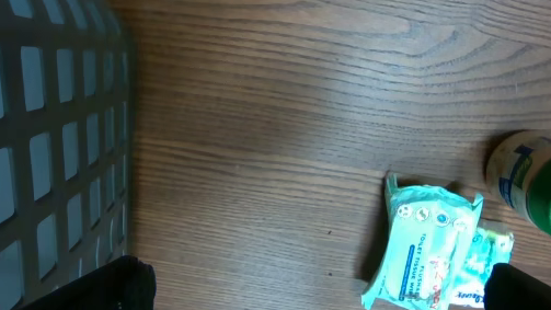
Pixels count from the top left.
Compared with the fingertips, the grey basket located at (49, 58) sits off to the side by 10.5 cm to the left.
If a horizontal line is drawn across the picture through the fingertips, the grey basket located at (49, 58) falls above it.
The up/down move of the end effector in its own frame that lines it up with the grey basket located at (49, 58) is 4.4 cm up.
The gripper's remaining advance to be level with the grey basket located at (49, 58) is 7.2 cm.
